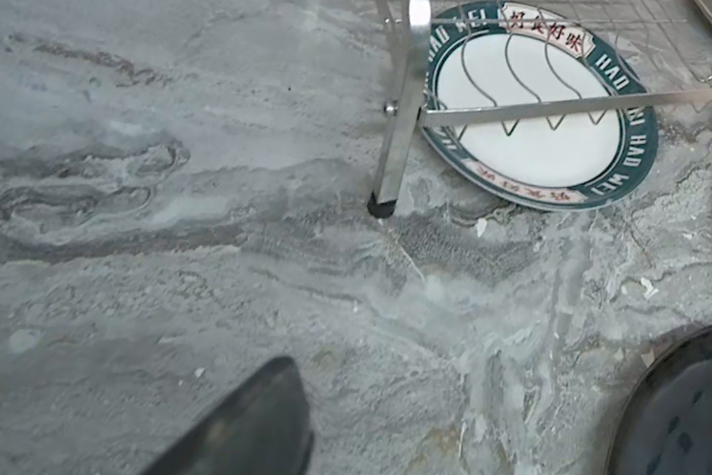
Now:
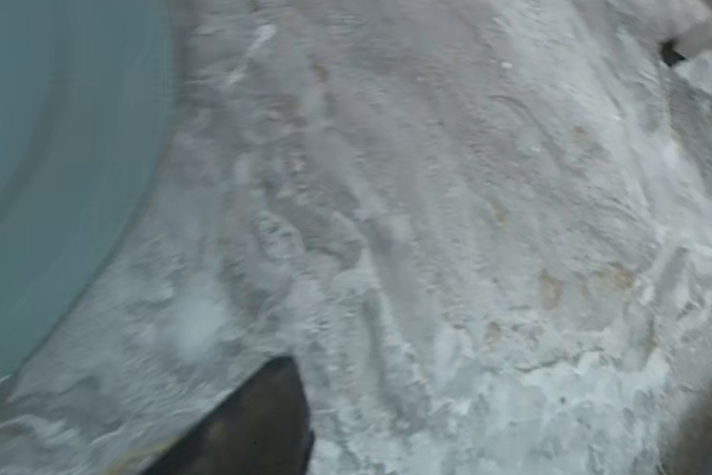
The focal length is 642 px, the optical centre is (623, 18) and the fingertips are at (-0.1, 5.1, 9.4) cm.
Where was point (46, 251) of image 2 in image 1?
out of view
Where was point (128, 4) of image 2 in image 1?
out of view
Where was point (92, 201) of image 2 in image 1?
out of view
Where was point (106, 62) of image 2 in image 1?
out of view
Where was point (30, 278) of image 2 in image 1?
out of view
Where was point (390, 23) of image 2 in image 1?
[23, 458]
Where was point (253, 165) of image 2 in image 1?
out of view
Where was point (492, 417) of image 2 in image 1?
out of view
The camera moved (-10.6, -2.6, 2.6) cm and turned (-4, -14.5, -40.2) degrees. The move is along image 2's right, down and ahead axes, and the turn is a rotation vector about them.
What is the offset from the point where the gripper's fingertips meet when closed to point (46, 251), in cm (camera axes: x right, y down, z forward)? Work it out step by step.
Match in image 1: out of view, so can't triangulate
Depth ≈ 19.1 cm
Right of the camera ≈ -17.2 cm
Down from the camera ≈ 6.4 cm
Offset = (right, down, depth) - fingertips = (-17.2, 6.4, 19.1) - (-0.1, 5.1, 9.4) = (-17.1, 1.3, 9.7) cm
Between the fingers? no
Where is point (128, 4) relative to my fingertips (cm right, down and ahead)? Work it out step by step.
Match in image 1: out of view, so can't triangulate
Depth ≈ 22.0 cm
Right of the camera = (x - centre x) × depth / focal length = (128 - 623) × 22.0 / 642 = -17.0 cm
Down from the camera = (y - centre y) × depth / focal length = (4 - 18) × 22.0 / 642 = -0.5 cm
Offset = (right, down, depth) - fingertips = (-17.0, -0.5, 22.0) - (-0.1, 5.1, 9.4) = (-16.9, -5.6, 12.6) cm
Between the fingers? no
